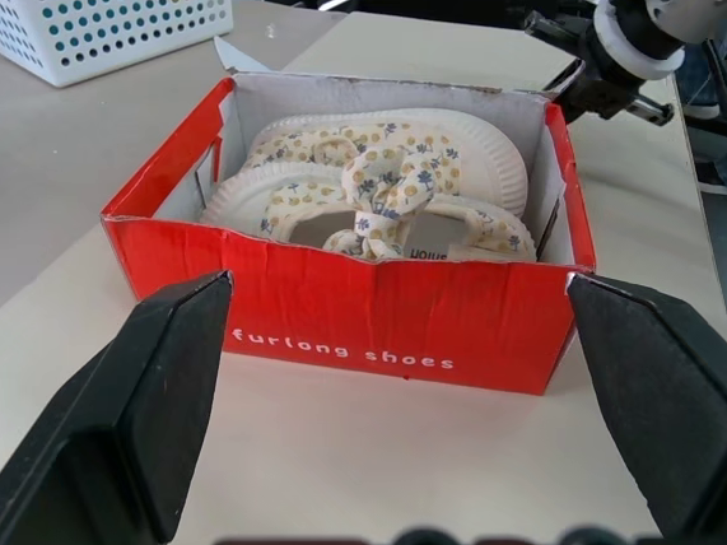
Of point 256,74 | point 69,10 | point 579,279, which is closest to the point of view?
point 579,279

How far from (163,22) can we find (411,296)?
1.511ft

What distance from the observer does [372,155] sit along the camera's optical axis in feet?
0.742

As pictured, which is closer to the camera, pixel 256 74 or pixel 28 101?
pixel 256 74

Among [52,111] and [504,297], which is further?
[52,111]

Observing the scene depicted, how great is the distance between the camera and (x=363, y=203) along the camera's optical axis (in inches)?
8.54

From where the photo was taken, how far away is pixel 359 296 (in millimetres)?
202

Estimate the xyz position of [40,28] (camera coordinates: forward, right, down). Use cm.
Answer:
(42.9, -28.3, -21.4)

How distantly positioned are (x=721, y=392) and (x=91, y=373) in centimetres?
8.1

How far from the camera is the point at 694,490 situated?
66 mm

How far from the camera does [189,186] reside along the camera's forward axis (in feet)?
0.876

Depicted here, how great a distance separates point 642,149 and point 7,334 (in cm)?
43.0

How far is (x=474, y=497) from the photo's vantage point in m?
0.186

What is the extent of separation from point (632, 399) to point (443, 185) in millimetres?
204

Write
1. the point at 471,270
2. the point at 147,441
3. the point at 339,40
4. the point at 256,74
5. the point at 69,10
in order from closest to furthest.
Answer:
the point at 147,441
the point at 471,270
the point at 256,74
the point at 69,10
the point at 339,40

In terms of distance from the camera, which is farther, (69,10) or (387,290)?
(69,10)

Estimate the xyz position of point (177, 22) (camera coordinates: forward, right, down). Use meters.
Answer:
(0.513, -0.193, -0.261)

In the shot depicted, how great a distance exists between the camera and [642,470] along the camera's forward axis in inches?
2.98

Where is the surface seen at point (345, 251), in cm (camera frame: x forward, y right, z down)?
(21.3, -0.8, -0.9)

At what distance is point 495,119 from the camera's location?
11.82 inches

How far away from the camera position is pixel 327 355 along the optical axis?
0.751 feet

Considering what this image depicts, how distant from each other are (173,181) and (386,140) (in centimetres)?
11.7
